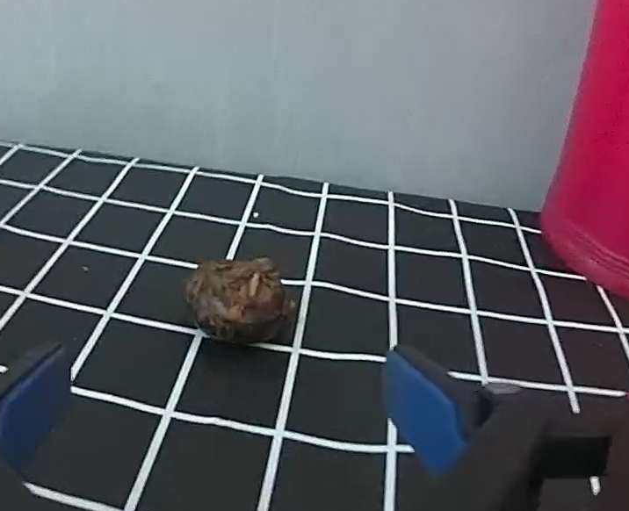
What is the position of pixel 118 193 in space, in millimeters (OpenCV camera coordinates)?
(-109, -34, 352)

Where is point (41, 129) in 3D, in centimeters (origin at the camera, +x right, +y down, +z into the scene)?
(-19.2, -8.8, 42.8)

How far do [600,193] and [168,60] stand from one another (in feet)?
0.908

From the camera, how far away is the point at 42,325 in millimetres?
248

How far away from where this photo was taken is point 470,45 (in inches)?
15.23

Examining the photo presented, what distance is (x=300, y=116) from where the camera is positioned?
1.362 ft

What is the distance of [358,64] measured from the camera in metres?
0.398

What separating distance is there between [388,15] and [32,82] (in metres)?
0.246

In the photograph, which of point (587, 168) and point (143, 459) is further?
point (587, 168)

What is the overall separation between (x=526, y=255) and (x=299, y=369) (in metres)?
0.168

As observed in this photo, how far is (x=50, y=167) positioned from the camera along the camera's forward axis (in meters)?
0.369

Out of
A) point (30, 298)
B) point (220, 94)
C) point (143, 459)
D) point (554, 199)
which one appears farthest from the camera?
point (220, 94)

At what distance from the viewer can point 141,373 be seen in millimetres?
237

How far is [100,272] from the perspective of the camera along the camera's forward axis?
0.288m

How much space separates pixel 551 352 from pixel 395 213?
132 mm

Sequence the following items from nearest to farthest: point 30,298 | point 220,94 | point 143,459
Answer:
point 143,459 < point 30,298 < point 220,94

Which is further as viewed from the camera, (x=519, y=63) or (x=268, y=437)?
(x=519, y=63)

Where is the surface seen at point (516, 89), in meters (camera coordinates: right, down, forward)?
(0.132, -0.103, 0.398)

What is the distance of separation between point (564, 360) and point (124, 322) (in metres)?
0.192

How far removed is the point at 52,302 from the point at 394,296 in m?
0.154

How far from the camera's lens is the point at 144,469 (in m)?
0.199

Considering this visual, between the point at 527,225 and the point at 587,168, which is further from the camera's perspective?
the point at 527,225

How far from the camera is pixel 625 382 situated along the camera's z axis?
0.268m
